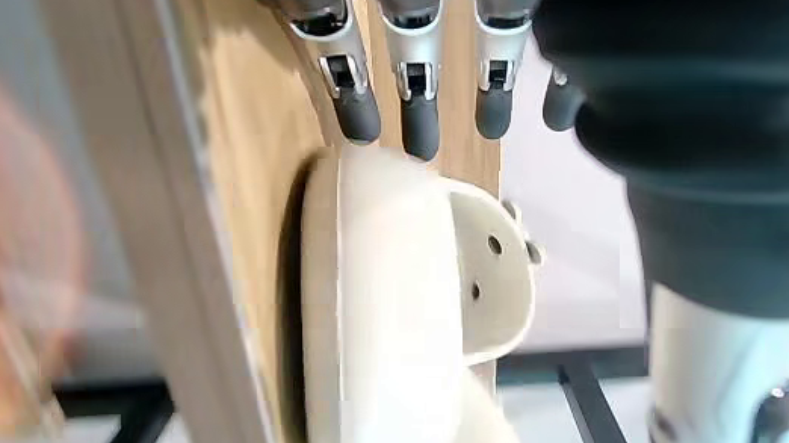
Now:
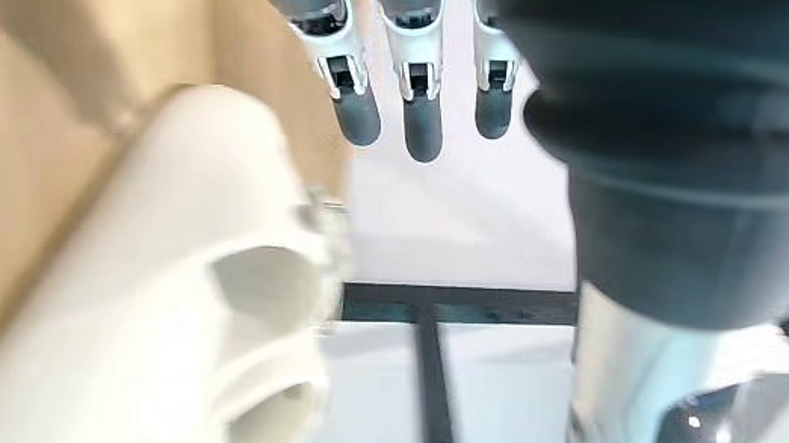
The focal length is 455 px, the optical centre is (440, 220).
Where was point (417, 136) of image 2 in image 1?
on the gripper
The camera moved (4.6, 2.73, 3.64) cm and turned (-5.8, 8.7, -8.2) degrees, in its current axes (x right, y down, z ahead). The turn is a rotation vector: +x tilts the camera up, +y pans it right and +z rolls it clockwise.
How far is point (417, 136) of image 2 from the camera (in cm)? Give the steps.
In image 1: it moves with the camera, so can't triangulate
Depth by eye ≈ 16.0 cm
